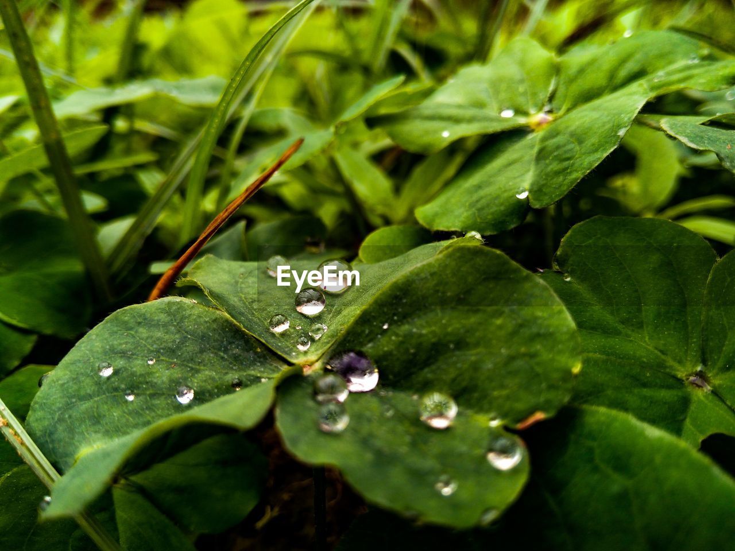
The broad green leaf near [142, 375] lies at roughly 2.0in from the camera.
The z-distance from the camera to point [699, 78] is 2.6in.
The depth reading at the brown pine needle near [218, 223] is 2.6in.
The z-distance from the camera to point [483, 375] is 1.8in.
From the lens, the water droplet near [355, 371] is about 1.9in away.
